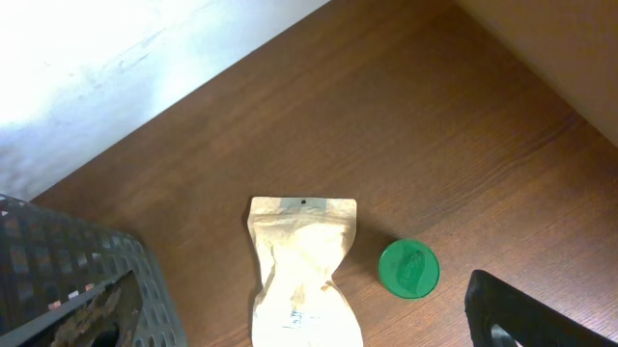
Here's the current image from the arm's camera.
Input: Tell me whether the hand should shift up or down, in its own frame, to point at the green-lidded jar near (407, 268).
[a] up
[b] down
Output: [b]
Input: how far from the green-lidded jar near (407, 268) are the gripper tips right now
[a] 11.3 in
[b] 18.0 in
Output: [a]
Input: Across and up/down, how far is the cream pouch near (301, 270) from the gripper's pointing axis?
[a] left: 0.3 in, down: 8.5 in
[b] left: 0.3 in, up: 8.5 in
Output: [a]
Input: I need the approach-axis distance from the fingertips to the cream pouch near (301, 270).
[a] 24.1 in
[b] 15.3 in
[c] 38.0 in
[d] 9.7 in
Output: [d]
